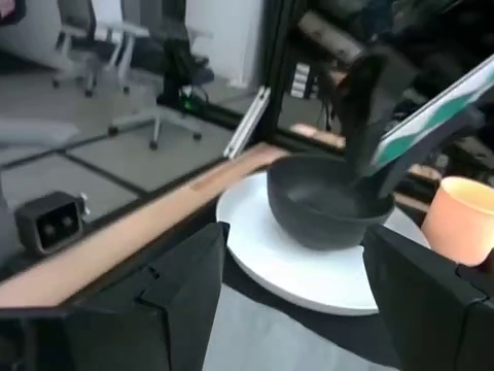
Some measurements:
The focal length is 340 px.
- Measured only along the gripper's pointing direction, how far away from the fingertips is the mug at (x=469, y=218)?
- 9.8 inches
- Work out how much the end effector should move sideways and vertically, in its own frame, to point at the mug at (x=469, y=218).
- Right by 8.6 inches, down by 4.6 inches
